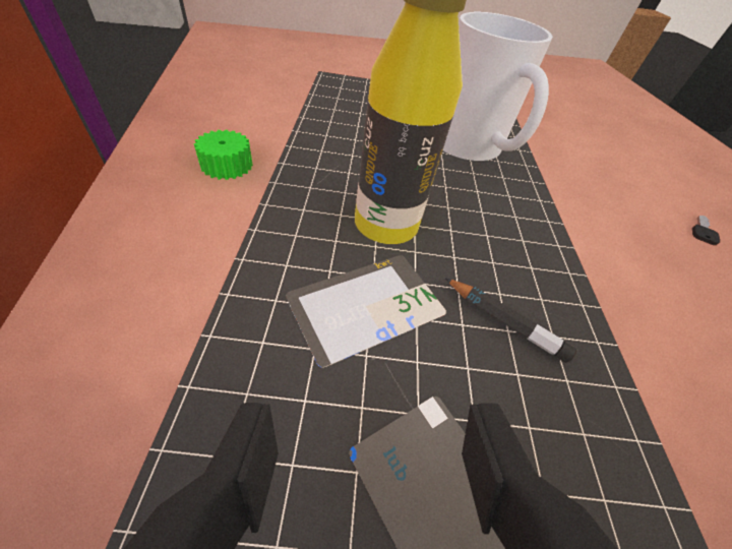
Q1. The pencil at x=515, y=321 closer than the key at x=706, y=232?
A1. Yes.

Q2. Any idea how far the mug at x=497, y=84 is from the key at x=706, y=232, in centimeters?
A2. 22 cm.

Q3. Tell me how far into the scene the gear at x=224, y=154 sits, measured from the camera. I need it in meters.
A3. 0.26 m.

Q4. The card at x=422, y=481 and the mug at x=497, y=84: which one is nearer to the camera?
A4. The card.

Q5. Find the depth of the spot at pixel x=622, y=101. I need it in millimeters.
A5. 493 mm.

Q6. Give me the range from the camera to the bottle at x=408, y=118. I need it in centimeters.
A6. 18 cm.

